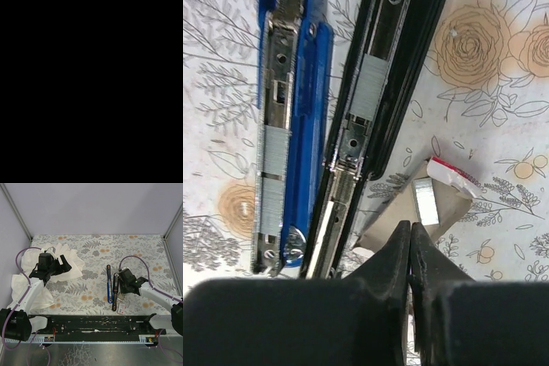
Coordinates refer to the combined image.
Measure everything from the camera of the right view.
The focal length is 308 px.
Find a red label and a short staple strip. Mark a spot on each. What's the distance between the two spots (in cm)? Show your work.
Red label: pixel (450, 174), depth ~ 18.4 cm
Short staple strip: pixel (425, 200), depth ~ 19.3 cm
Difference across the image ~ 2.1 cm
Depth difference = 19.3 - 18.4 = 0.9 cm
Distance = sqrt(difference across the image**2 + depth difference**2) = sqrt(2.1**2 + 0.9**2) = 2.3 cm
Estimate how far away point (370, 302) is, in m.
0.039
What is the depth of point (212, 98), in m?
0.177
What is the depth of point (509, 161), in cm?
18.4
